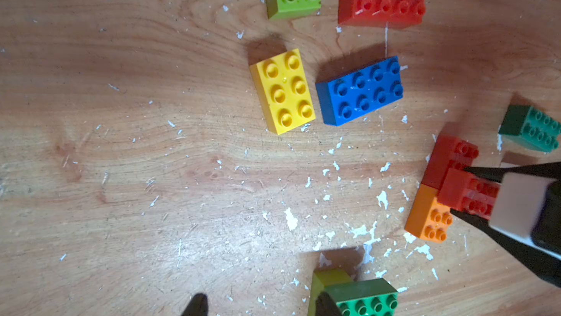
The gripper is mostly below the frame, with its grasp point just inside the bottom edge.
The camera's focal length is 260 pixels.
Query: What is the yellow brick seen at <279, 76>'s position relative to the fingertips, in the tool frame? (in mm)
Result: 12 millimetres right, 57 millimetres up and 117 millimetres forward to get there.
